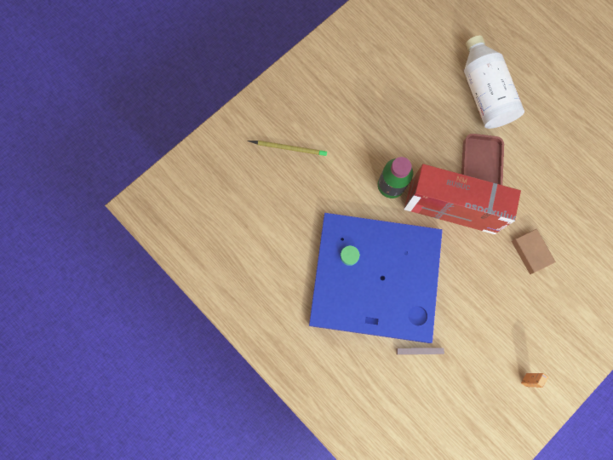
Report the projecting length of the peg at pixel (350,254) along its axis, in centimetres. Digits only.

1.3

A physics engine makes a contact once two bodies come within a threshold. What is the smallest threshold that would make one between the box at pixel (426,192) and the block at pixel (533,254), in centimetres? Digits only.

2.9

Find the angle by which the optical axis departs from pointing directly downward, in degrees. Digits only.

14

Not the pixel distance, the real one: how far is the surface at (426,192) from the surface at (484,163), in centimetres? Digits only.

17.6

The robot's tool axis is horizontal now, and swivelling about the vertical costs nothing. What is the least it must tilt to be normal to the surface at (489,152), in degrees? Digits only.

90

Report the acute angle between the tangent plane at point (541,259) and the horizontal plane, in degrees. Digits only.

0

